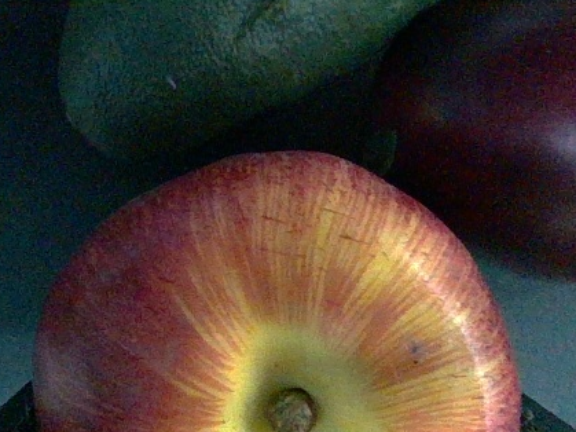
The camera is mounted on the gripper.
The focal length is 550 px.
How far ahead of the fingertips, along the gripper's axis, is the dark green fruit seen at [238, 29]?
25 mm
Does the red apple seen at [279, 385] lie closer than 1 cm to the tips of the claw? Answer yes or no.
No
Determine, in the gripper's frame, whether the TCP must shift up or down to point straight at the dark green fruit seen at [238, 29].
Up
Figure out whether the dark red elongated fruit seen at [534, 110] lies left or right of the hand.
Right
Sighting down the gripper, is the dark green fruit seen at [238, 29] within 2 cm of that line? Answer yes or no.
No
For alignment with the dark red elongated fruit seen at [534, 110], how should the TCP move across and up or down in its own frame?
43 mm to the right, 47 mm up
